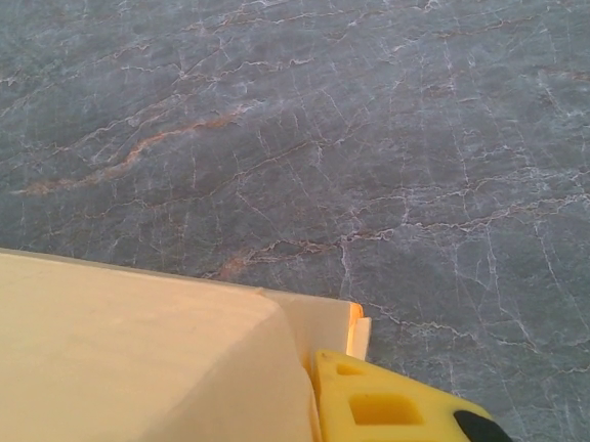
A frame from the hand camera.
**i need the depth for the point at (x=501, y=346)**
approximately 17.4 centimeters

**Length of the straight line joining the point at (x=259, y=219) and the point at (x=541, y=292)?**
approximately 14.4 centimeters

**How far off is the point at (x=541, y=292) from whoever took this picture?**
approximately 17.8 centimeters

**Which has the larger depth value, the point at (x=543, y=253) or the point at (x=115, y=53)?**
the point at (x=115, y=53)

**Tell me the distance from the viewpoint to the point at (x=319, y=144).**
approximately 23.5 centimeters

